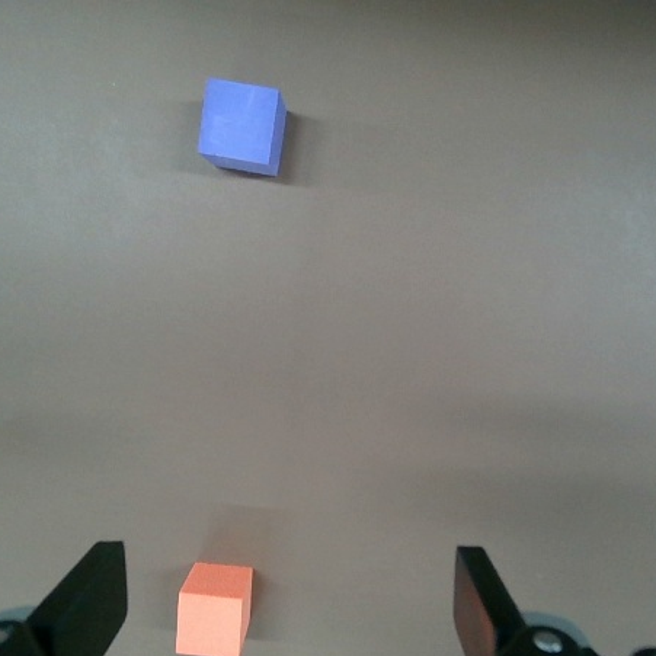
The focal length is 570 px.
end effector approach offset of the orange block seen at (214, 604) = 0.34m
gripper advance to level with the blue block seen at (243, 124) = 0.32m
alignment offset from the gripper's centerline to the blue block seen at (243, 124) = left: 0.06m, up: 0.21m
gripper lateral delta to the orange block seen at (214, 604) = left: 0.10m
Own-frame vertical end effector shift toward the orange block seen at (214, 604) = down
